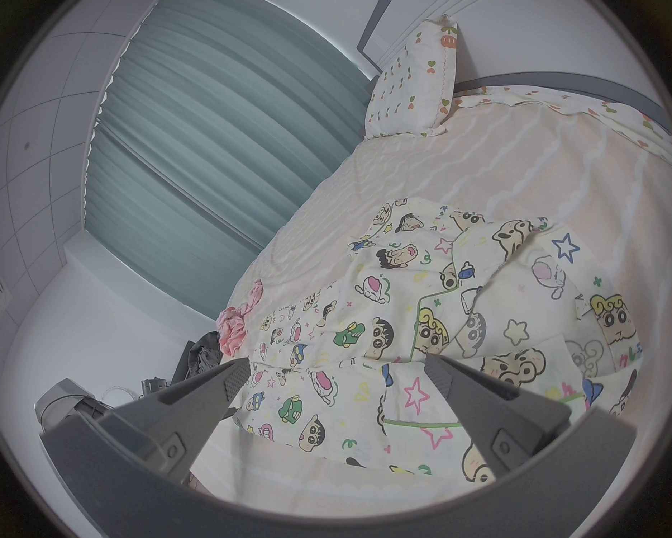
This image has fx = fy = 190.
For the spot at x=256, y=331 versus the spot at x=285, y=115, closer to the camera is the spot at x=256, y=331.
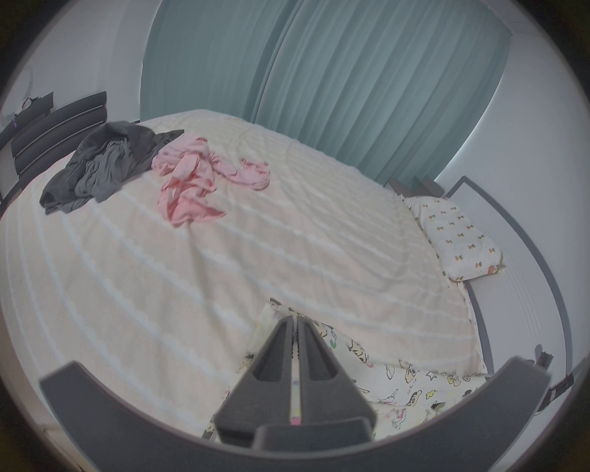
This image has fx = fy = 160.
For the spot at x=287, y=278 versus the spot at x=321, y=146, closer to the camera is the spot at x=287, y=278.
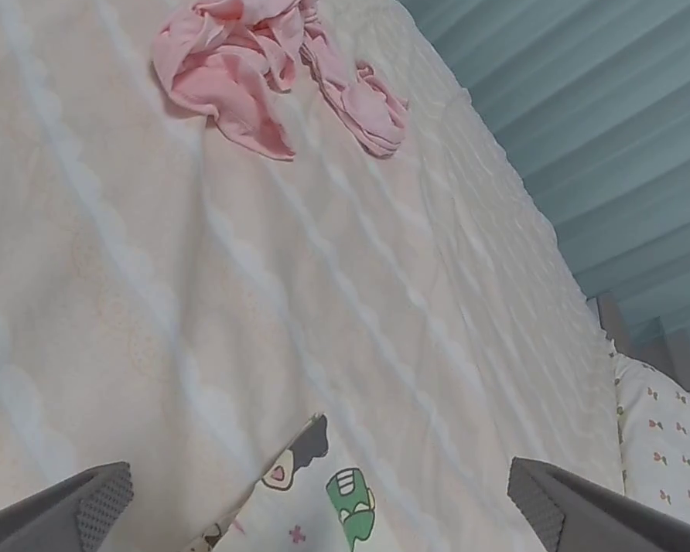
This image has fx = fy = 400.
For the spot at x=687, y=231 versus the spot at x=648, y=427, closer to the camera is the spot at x=648, y=427.
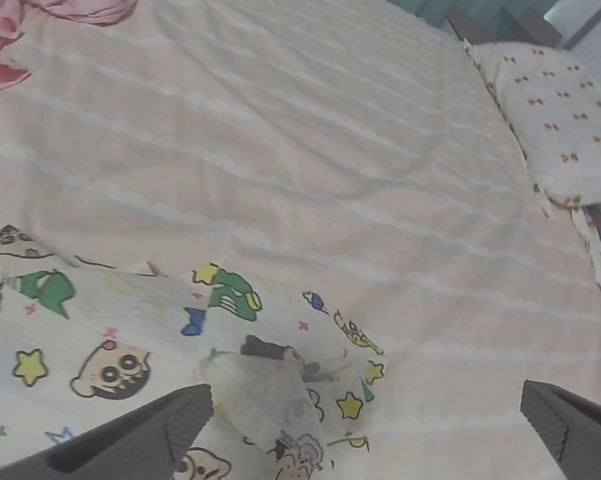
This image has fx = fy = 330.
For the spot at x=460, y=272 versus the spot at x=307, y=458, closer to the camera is the spot at x=307, y=458.
